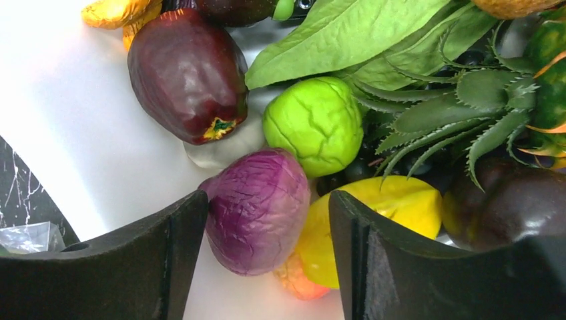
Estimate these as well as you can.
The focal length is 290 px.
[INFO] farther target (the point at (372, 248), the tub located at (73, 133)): tub located at (73, 133)
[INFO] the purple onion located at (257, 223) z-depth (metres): 0.137
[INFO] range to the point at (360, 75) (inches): 7.3
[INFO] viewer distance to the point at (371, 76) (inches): 7.2
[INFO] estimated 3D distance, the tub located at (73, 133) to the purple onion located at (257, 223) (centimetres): 9.3
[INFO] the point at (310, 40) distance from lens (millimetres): 171
